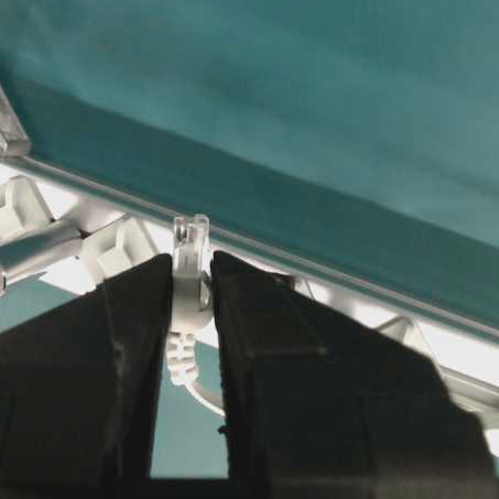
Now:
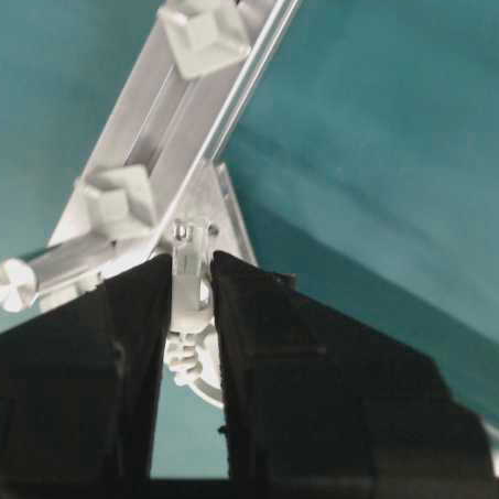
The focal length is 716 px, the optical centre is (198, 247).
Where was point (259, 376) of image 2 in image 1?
on the gripper
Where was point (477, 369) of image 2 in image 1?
[256, 197]
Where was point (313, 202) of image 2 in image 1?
[72, 65]
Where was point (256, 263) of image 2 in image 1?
[26, 135]
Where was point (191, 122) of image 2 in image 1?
out of view
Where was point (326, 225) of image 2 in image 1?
[89, 86]
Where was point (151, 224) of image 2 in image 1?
out of view
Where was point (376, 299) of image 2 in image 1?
[149, 149]
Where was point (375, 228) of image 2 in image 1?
[134, 79]
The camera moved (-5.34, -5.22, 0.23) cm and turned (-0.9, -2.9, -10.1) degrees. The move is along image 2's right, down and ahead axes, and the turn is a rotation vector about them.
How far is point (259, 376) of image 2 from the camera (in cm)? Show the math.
In image 1: it moves with the camera, so can't triangulate
Depth ≈ 8.4 cm
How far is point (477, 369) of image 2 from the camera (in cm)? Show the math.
In image 1: (256, 197)
Lens distortion: small
Without the rotation = (256, 197) rotated by (0.9, 2.9, 10.1) degrees = (301, 200)
Shift in x = 301 − 477 = -176 px
Pixels from centre = 301 − 198 = 103 px
Depth = (focal length × move right − pixels from centre × move ahead) ÷ shift = (716 × (-5.34) − 103 × 0.23) ÷ (-176) = (-3823.44 − 23.69) ÷ (-176) = -3847.13 ÷ (-176) = 21.9 cm
